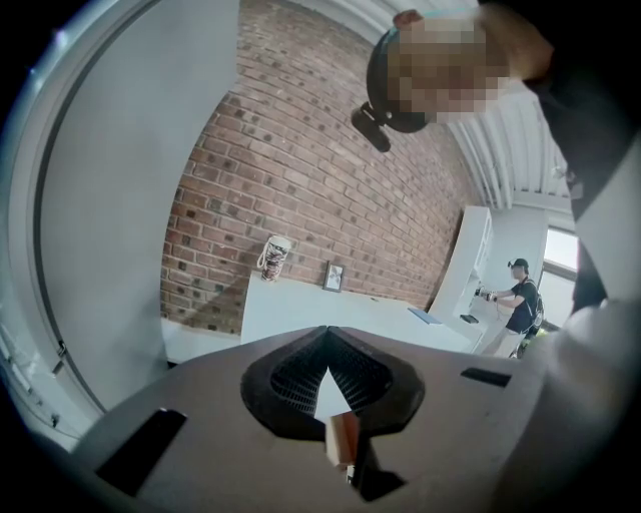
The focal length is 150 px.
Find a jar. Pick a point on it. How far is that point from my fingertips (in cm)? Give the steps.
Where the fingertips would meet: pixel (334, 323), depth ≈ 11.0 cm
Jar: pixel (276, 258), depth ≈ 55.8 cm
Forward = object depth − fingertip depth = 55.8 − 11.0 = 44.8 cm
Right of the fingertips ≈ -18.6 cm
Down from the fingertips ≈ -3.7 cm
Distance = √(forward² + right² + down²) = √(44.8² + (-18.6)² + (-3.7)²) = 48.6 cm
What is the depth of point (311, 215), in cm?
69.0
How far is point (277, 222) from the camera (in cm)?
63.7
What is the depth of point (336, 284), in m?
0.78
